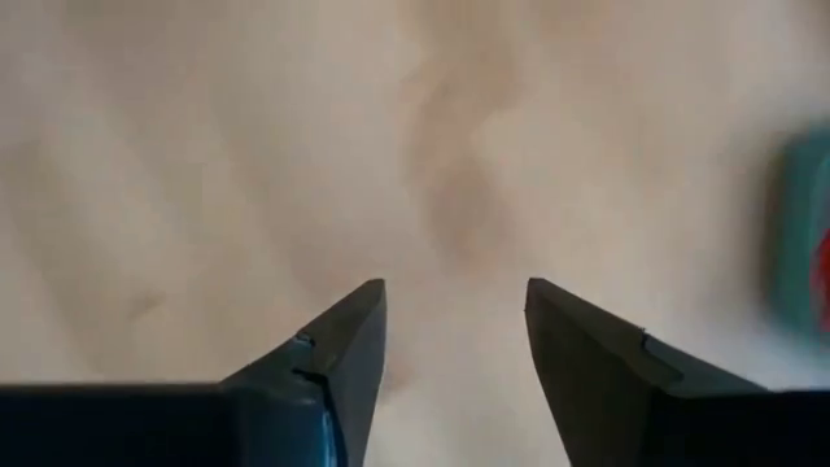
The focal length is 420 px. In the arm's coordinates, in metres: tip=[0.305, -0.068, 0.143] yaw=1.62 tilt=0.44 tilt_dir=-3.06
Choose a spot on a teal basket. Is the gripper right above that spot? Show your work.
Teal basket: at (804, 221)
Going straight down, the gripper lands at: (435, 282)
Error right in the picture ≈ 0.207 m
Error up in the picture ≈ 0.035 m
Picture right, in the arm's axes = (cos(yaw), sin(yaw)) = (cos(1.62), sin(1.62)) = (-0.049, 0.999)
Picture up, in the arm's axes = (-sin(yaw), cos(yaw)) = (-0.999, -0.049)
Move = error right × picture right + error up × picture up = 0.207 × (-0.049, 0.999) + 0.035 × (-0.999, -0.049) = (-0.045, 0.205) m
Goal = tip + move = (0.305, -0.068) + (-0.045, 0.205) = (0.260, 0.137) m
Distance to move = √((-0.045)² + 0.205²) = 0.210 m
Lined up (within 0.02 m)? 0.210 ≥ 0.02, so no
